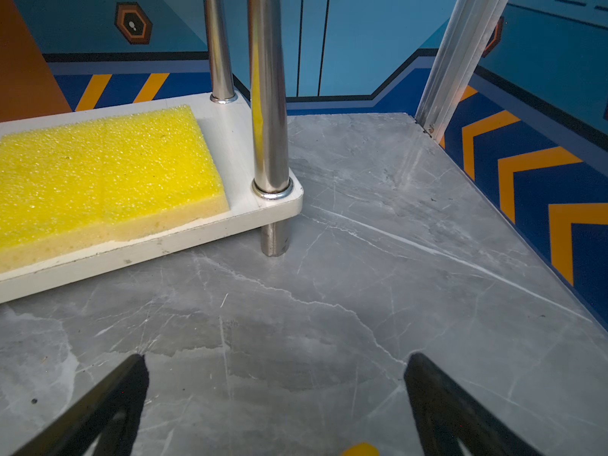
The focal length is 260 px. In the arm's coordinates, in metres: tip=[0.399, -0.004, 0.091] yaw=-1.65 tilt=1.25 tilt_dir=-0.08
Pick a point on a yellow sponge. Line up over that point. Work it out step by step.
Yellow sponge: pixel (89, 178)
Where the gripper would land: (276, 414)
Gap right in the picture ~ -0.116 m
Gap up in the picture ~ 0.099 m
Picture right, in the arm's axes = (cos(yaw), sin(yaw)) = (cos(-1.65), sin(-1.65)) = (-0.079, -0.997)
Picture up, in the arm's axes = (-sin(yaw), cos(yaw)) = (0.997, -0.079)
Move = gap right * picture right + gap up * picture up = -0.116 * (-0.079, -0.997) + 0.099 * (0.997, -0.079) = (0.108, 0.108) m
New position = tip + move = (0.399, -0.004) + (0.108, 0.108) = (0.507, 0.104) m
Length of the move = sqrt(0.108**2 + 0.108**2) = 0.153 m
Lined up before moving (within 0.02 m)? 0.153 >= 0.02, so no
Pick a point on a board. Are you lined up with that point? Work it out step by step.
Board: pixel (235, 158)
Where the gripper would land: (276, 414)
Gap right in the picture ~ -0.034 m
Gap up in the picture ~ 0.154 m
Picture right, in the arm's axes = (cos(yaw), sin(yaw)) = (cos(-1.65), sin(-1.65)) = (-0.079, -0.997)
Picture up, in the arm's axes = (-sin(yaw), cos(yaw)) = (0.997, -0.079)
Move = gap right * picture right + gap up * picture up = -0.034 * (-0.079, -0.997) + 0.154 * (0.997, -0.079) = (0.156, 0.022) m
New position = tip + move = (0.399, -0.004) + (0.156, 0.022) = (0.555, 0.018) m
Length of the move = sqrt(0.156**2 + 0.022**2) = 0.158 m
Lined up (within 0.02 m)? 0.158 >= 0.02, so no
